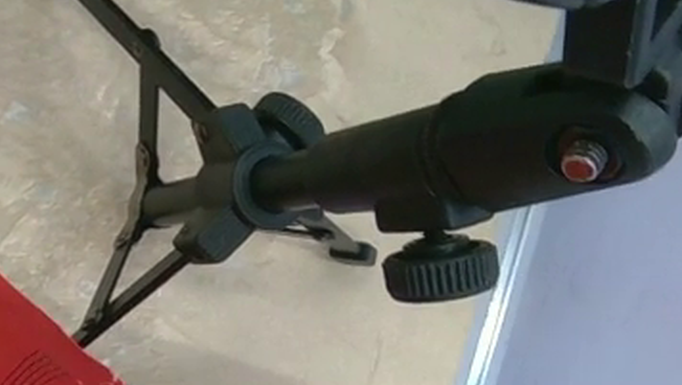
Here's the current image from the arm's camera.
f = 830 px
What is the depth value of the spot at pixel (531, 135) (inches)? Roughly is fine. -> 5 inches
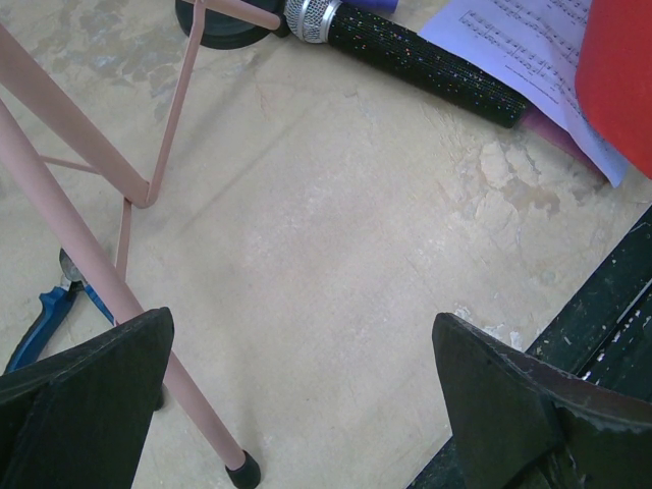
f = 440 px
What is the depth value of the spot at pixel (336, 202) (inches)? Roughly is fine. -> 15 inches
